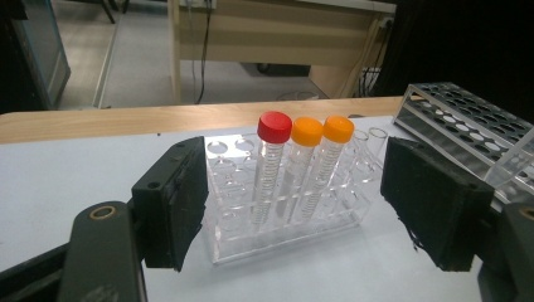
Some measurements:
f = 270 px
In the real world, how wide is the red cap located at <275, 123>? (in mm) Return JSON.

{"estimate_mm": 20}

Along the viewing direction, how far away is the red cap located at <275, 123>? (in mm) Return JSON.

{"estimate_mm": 167}

